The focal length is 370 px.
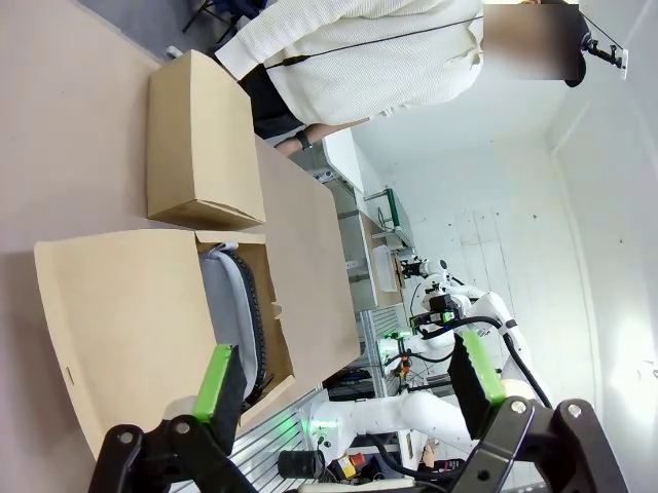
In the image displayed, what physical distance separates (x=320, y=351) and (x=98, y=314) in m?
0.689

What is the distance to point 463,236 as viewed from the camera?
126.43 inches

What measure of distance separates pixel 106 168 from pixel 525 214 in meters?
3.373

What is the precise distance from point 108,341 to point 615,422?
3681 millimetres

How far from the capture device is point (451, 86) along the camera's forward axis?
33.99 inches

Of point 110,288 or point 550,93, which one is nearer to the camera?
point 110,288

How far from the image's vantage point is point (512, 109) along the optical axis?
2703 millimetres

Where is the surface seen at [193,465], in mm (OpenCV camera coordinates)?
(-33, 53, 77)

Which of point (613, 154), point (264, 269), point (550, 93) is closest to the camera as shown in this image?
point (264, 269)

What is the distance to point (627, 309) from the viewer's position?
7.300ft

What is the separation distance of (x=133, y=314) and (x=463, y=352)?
0.295 meters

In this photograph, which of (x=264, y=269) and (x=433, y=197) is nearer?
(x=264, y=269)

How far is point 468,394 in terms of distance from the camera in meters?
0.112

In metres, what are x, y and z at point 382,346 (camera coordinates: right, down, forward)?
(0.322, 0.562, 2.155)

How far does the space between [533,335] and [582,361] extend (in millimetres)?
566

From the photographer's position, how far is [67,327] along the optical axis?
25.3 centimetres

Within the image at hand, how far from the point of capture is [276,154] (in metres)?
0.906

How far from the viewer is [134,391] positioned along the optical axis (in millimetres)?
286

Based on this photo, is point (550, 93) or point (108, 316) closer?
point (108, 316)

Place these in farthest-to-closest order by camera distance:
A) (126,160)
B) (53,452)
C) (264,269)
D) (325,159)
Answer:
1. (325,159)
2. (264,269)
3. (126,160)
4. (53,452)

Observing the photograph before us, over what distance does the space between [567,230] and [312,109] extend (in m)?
2.973

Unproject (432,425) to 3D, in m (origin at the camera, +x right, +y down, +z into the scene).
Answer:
(0.281, 0.472, 0.912)

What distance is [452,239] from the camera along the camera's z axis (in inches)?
127.37
